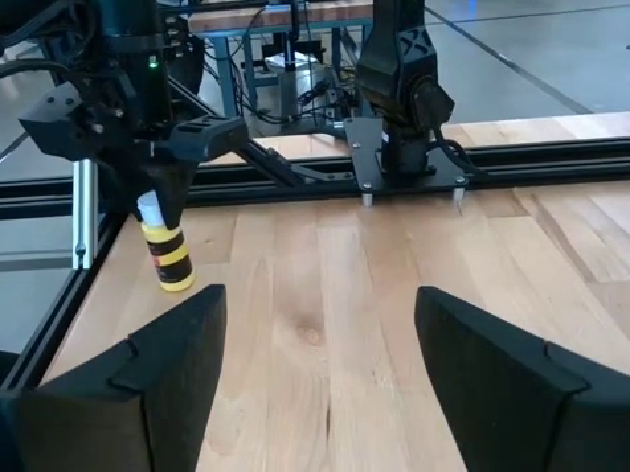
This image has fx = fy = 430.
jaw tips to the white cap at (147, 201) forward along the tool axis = 261 mm
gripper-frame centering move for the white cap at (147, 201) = left: 130 mm, down: 51 mm
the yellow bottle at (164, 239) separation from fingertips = 300 mm
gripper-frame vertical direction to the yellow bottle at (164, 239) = down
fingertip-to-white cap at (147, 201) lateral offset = left: 130 mm
